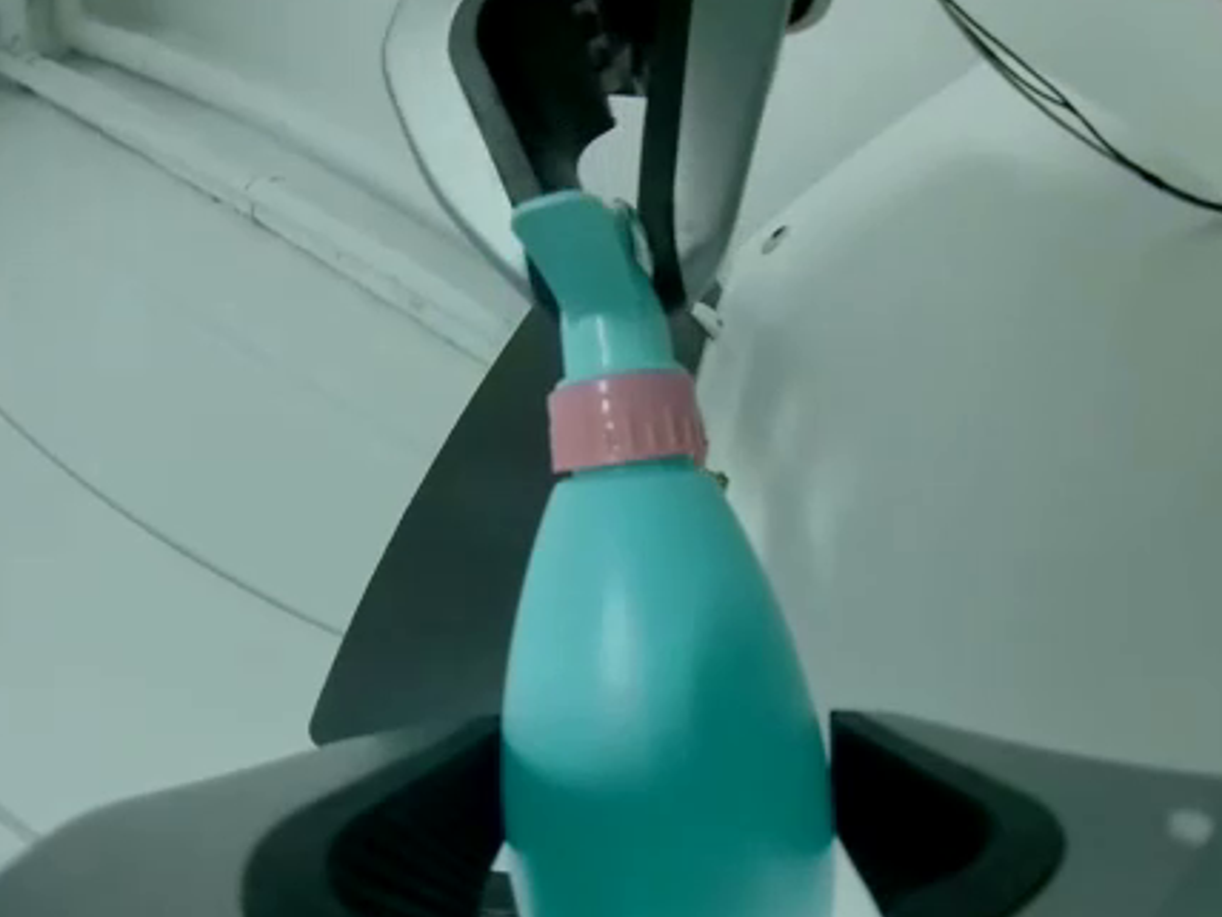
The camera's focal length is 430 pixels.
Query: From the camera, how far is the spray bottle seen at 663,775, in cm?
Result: Measured from the camera, the spray bottle seen at 663,775 is 8.0 centimeters away.
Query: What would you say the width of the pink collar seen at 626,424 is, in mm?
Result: Measured across, the pink collar seen at 626,424 comes to 19 millimeters.
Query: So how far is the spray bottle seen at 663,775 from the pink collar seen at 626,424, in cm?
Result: Measured in 3D, the distance from the spray bottle seen at 663,775 to the pink collar seen at 626,424 is 7.6 centimeters.
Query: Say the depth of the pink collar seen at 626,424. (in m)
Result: From the lens, the pink collar seen at 626,424 is about 0.094 meters away.
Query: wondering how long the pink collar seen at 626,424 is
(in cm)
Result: The estimated length of the pink collar seen at 626,424 is 3.4 centimeters.
